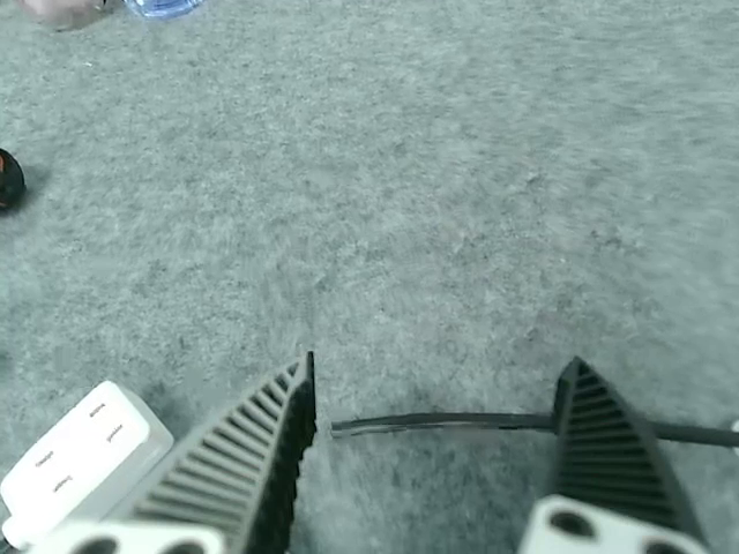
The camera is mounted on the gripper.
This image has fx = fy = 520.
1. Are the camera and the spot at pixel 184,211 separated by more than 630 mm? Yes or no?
No
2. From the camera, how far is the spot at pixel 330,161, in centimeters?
About 27.1 cm
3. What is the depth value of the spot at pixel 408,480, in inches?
About 7.0 in
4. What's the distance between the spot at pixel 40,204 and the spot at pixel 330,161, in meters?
About 0.156 m
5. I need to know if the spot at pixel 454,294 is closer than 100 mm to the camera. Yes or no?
No
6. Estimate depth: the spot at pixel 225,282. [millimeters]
About 234 mm
